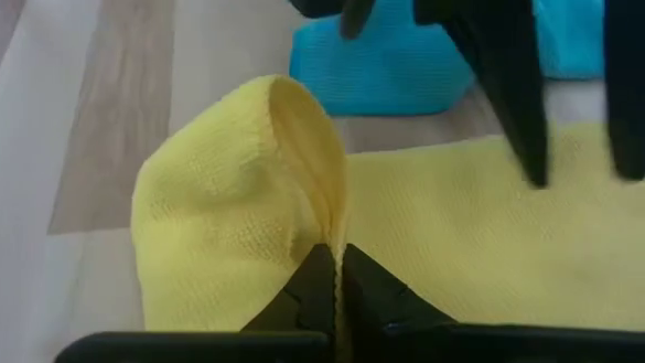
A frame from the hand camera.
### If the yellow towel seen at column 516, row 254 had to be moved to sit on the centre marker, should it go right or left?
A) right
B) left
B) left

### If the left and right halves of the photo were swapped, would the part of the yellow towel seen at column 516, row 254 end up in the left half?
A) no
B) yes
B) yes

